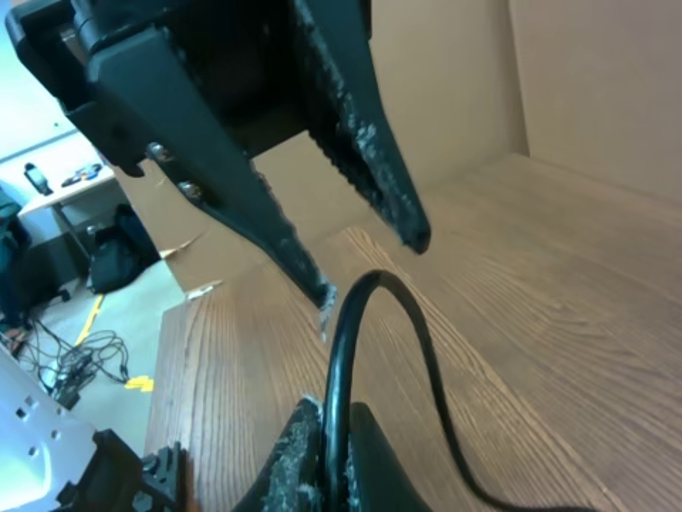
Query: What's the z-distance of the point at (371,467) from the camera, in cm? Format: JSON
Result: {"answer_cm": 6.6}
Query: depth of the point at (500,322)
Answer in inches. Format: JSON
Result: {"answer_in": 22.5}
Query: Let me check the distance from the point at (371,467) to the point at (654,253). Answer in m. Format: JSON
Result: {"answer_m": 0.652}
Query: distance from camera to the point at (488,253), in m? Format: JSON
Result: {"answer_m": 0.708}
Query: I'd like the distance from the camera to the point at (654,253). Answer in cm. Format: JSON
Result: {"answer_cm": 58.3}
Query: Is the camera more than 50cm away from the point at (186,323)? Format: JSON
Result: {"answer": true}
